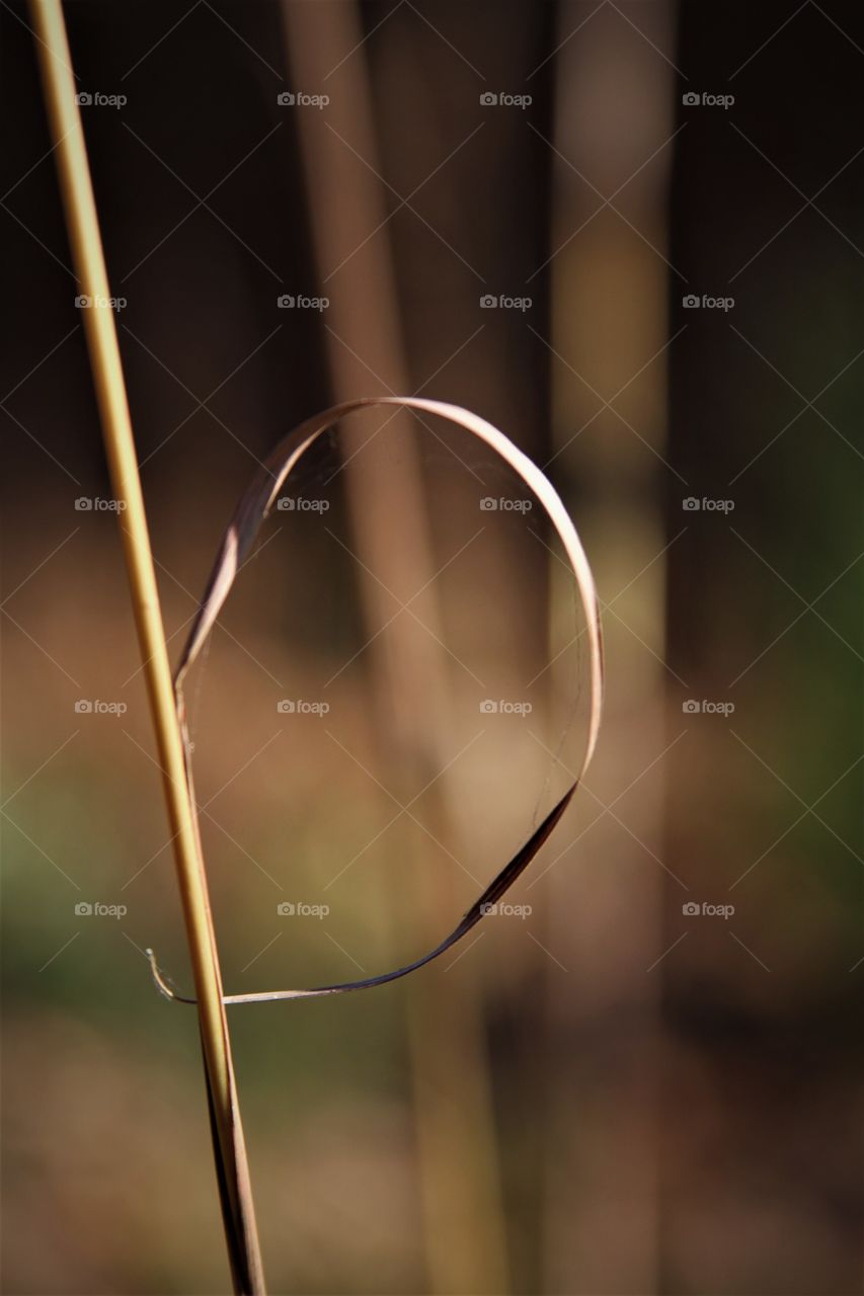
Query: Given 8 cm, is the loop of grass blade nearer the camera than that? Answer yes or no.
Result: no
